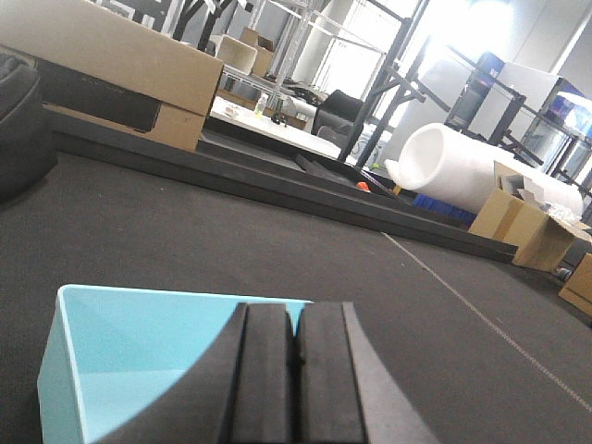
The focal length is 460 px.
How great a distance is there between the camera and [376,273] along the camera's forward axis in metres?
1.082

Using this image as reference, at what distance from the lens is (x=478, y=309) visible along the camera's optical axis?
1.169 m

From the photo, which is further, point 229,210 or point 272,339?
point 229,210

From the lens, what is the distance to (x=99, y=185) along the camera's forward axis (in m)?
0.872

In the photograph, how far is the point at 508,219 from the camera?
1.935 meters

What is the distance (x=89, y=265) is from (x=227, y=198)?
0.530 m

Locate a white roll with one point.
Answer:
(462, 162)

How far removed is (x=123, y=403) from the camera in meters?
0.437

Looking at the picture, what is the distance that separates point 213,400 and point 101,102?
0.939m

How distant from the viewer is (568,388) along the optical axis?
37.14 inches

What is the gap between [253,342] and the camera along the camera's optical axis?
95 mm

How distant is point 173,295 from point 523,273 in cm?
167.8

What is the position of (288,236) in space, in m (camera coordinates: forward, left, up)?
(1.062, -0.005, -0.081)

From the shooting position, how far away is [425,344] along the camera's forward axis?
854 millimetres

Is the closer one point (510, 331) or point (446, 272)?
point (510, 331)

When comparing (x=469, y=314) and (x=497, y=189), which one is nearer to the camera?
(x=469, y=314)

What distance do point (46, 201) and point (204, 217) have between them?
31.0cm

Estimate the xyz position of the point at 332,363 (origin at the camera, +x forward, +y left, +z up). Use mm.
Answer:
(87, -9, -31)
